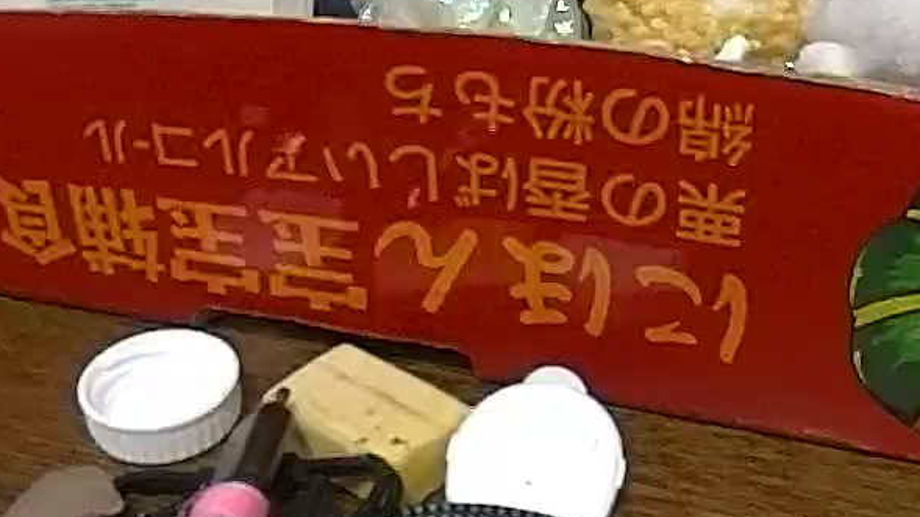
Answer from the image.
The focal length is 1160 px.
Judging by the image, which way, down or up, should the white bottle cap near column 156, row 399 go to reach the red cardboard box near column 859, row 266?
Up.

If the white bottle cap near column 156, row 399 stays put, which way does the red cardboard box near column 859, row 266 go to reach it, right or left?
Left.

Check this for me: is the white bottle cap near column 156, row 399 wider than 1 centimetre? Yes or no?
Yes.

